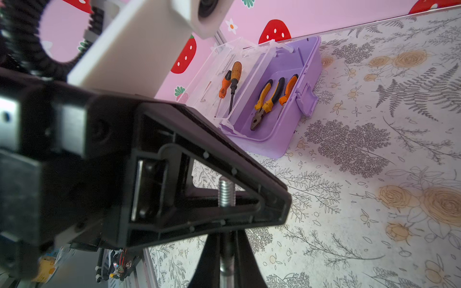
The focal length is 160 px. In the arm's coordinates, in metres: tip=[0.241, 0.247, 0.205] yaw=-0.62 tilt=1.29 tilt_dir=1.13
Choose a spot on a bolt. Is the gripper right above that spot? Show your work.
Bolt: at (226, 191)
Where the gripper would land: (226, 232)
Gap right in the image ≈ 0.015 m
Gap up in the image ≈ 0.010 m
Image right, in the arm's axes = (cos(yaw), sin(yaw)) = (cos(-0.62), sin(-0.62)) = (0.814, -0.581)
Image up, in the arm's axes = (-sin(yaw), cos(yaw)) = (0.581, 0.814)
Move = gap right × image right + gap up × image up = 0.015 × (0.814, -0.581) + 0.010 × (0.581, 0.814) = (0.018, -0.001) m
New position = tip + move = (0.241, 0.247) + (0.018, -0.001) = (0.259, 0.246) m
Distance to move = √(0.018² + (-0.001)²) = 0.018 m
Lined up (within 0.02 m)? 0.018 < 0.02, so yes
